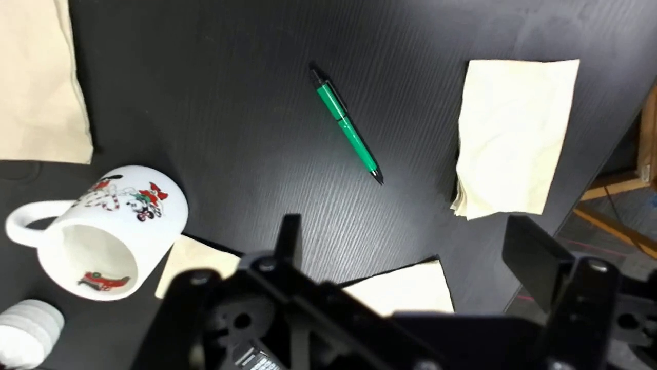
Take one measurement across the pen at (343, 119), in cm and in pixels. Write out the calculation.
Actual span ≈ 14.2 cm
Opposite edges: (310, 65), (382, 183)
Span in the image = √((382 − 310)² + (183 − 65)²) = 138 px
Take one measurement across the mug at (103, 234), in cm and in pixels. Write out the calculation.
Actual span ≈ 10.2 cm
Opposite edges: (86, 191), (127, 295)
Span in the image = √((127 − 86)² + (295 − 191)²) = 112 px
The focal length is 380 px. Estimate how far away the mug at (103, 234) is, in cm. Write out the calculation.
Depth = focal length × actual span ÷ span in the image = 380 × 10.2 ÷ 112 = 34.6 cm
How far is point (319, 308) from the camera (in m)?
0.09
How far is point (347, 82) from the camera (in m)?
0.36
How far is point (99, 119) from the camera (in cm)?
37.8
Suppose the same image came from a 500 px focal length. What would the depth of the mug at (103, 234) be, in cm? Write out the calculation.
Depth = focal length × actual span ÷ span in the image = 500 × 10.2 ÷ 112 = 45.5 cm
